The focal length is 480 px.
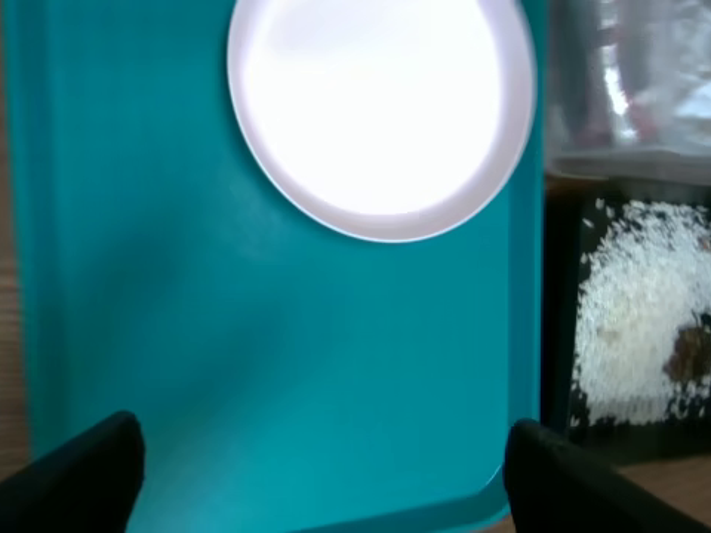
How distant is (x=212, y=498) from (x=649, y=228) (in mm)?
357

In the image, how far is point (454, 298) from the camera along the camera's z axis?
321 mm

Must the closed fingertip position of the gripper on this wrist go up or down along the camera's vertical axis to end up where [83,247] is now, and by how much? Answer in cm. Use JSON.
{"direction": "up", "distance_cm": 4.4}

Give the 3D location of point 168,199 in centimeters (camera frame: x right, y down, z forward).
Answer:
(-10.3, -3.7, 25.9)

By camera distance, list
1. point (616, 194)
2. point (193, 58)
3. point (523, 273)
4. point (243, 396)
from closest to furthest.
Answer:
point (193, 58)
point (243, 396)
point (523, 273)
point (616, 194)

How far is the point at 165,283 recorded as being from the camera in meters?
0.261

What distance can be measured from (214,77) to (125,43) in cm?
4.8

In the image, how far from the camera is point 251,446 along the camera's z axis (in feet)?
0.929

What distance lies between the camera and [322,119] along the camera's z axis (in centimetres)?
27.9

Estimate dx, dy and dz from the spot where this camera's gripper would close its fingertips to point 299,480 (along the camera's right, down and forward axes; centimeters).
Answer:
(-2.8, 9.8, 20.0)

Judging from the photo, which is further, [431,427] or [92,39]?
[431,427]

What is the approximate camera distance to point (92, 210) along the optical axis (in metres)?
0.247

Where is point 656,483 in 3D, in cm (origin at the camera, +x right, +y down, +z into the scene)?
(23.8, 17.2, 39.3)

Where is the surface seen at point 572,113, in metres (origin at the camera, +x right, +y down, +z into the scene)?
(0.140, -0.099, 0.320)

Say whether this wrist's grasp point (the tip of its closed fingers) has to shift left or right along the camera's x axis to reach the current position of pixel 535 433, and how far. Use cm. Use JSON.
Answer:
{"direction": "right", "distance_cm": 3.8}

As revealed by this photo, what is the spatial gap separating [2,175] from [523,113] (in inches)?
11.76

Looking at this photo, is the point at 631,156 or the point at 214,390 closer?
the point at 214,390

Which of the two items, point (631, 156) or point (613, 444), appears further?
point (613, 444)

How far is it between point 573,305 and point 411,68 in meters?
0.184

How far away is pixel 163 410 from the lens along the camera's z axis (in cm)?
26.5

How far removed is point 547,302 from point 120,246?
0.273 m

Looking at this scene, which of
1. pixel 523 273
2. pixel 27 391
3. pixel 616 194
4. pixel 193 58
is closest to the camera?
pixel 27 391

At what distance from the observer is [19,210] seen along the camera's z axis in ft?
0.738

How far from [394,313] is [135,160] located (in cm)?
17.6

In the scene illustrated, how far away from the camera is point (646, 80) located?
31.4 centimetres

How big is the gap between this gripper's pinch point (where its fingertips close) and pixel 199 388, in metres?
0.198

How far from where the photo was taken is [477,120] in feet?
1.022
